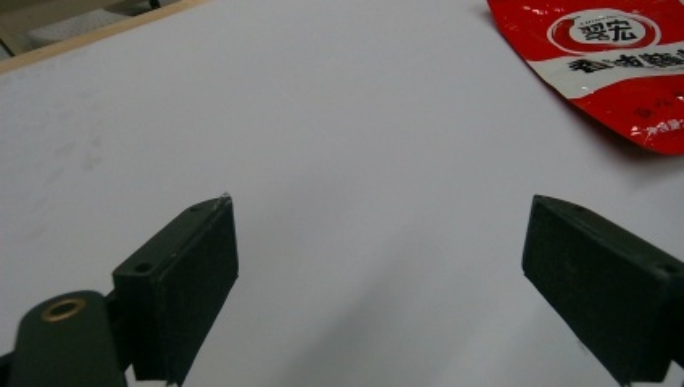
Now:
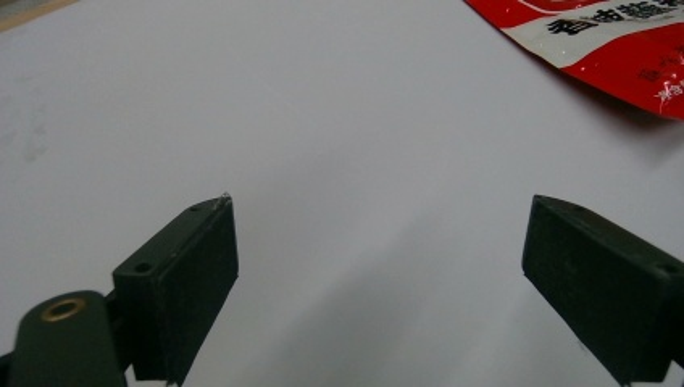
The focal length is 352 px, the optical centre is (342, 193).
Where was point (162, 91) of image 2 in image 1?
[208, 111]
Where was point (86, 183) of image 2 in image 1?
[138, 190]
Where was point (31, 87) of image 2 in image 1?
[91, 102]
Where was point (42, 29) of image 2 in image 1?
[102, 51]
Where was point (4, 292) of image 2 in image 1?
[63, 285]
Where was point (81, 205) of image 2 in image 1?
[133, 211]
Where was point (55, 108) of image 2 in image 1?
[112, 122]
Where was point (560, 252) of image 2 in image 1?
on the gripper
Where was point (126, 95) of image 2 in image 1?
[176, 113]
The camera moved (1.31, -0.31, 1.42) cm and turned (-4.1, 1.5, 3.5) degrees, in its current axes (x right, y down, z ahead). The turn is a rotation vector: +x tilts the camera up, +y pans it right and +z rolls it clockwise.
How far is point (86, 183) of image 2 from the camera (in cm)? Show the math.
Same point in image 1: (138, 190)
Lens distortion: small
Corrected for the turn = (138, 190) rotated by (4.1, -1.5, -3.5) degrees = (125, 178)
Parallax in x = 125 - 86 = 39 px
Pixels from centre = 125 - 342 = -217 px
Depth = (focal length * move right - pixels from centre * move ahead) / parallax = (352 * 1.31 - (-217) * 1.42) / 39 = (461.12 - (-308.14)) / 39 = 769.26 / 39 = 19.7 cm
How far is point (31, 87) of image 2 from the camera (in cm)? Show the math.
Same point in image 1: (91, 102)
Lens distortion: small
Corrected for the turn = (91, 102) rotated by (4.1, -1.5, -3.5) degrees = (65, 89)
Parallax in x = 65 - 31 = 34 px
Pixels from centre = 65 - 342 = -277 px
Depth = (focal length * move right - pixels from centre * move ahead) / parallax = (352 * 1.31 - (-277) * 1.42) / 34 = (461.12 - (-393.34)) / 34 = 854.46 / 34 = 25.1 cm
